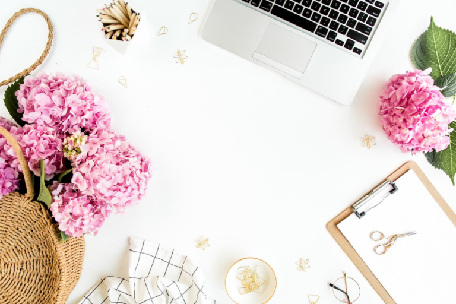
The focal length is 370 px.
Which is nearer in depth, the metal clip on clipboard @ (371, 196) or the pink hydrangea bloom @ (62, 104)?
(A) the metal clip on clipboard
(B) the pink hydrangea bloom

B

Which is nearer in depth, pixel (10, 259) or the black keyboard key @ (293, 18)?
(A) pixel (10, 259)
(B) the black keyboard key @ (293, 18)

A

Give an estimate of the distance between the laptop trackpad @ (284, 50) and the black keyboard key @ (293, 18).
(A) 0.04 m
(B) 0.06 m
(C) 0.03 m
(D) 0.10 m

B

